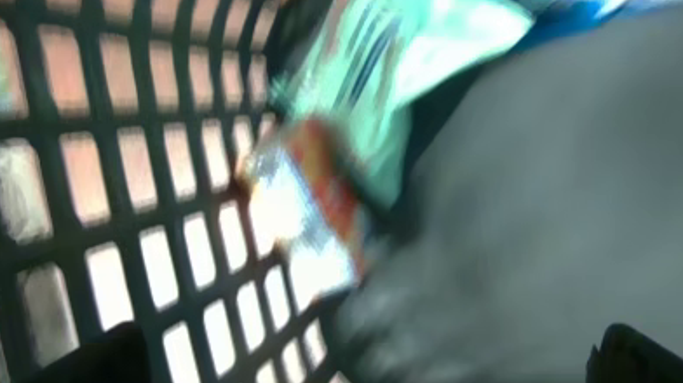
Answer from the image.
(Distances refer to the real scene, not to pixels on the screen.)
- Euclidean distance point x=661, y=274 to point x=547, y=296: 52 millimeters
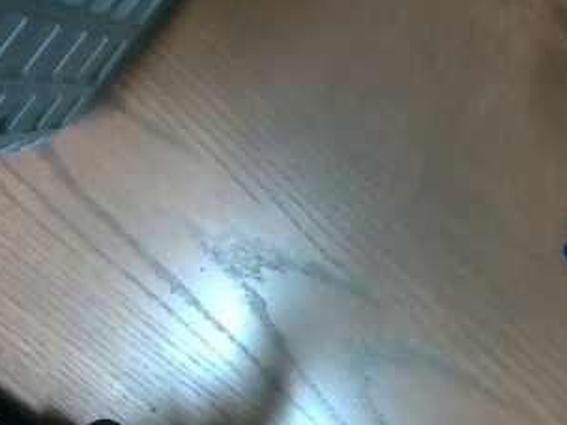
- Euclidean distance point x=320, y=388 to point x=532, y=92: 222 millimeters
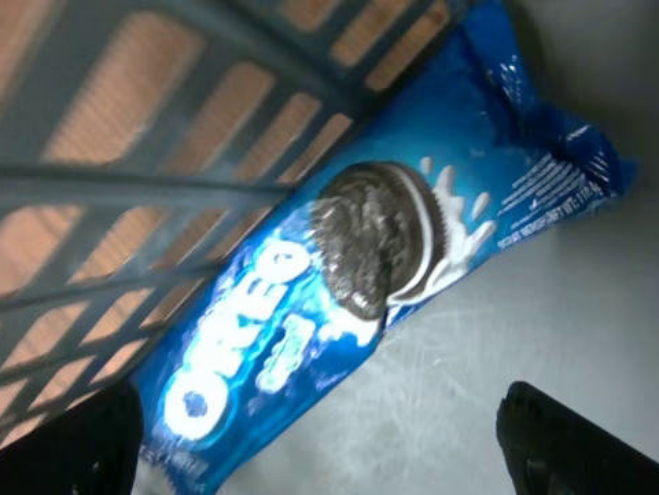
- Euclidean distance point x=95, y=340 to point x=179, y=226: 53 millimeters
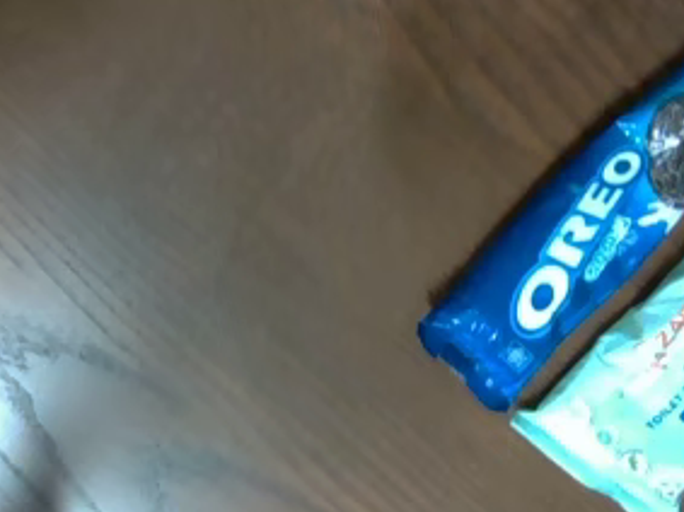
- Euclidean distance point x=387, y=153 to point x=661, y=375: 151 millimeters
